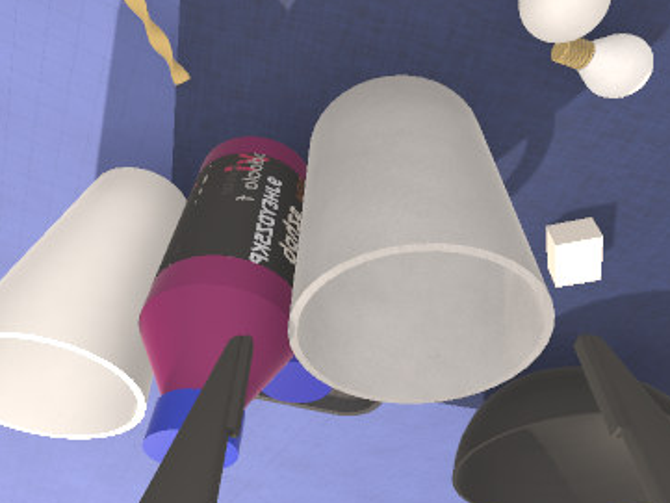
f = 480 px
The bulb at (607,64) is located 14 cm from the end effector's fingertips.
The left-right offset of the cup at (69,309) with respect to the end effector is 12 cm left.
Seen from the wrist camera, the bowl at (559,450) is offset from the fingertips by 17 cm right.
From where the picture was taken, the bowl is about 42 cm away.
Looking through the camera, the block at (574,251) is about 27 cm away.
